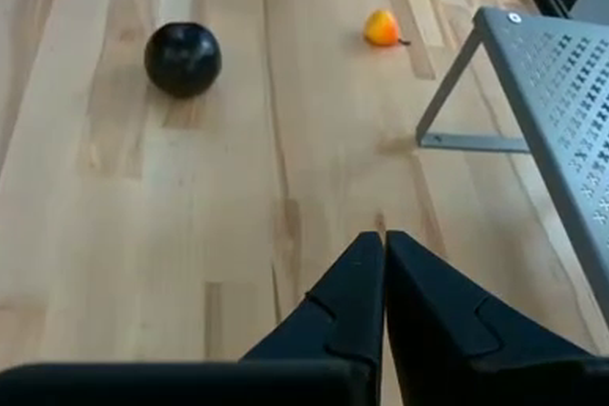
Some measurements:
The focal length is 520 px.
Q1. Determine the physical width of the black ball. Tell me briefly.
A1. Something like 6 cm.

